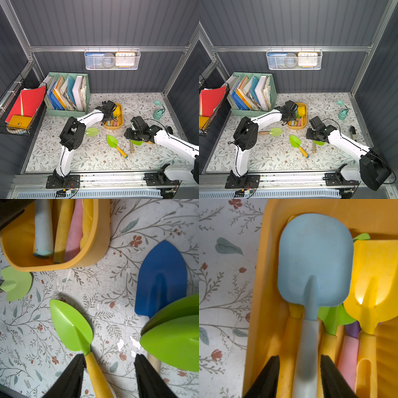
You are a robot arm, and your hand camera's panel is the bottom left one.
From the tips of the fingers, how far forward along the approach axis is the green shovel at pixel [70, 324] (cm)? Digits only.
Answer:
10.4
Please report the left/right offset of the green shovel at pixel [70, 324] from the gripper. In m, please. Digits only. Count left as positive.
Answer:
0.078
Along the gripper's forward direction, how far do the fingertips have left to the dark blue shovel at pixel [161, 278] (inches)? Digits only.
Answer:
3.2
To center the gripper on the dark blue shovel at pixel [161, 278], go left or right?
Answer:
right
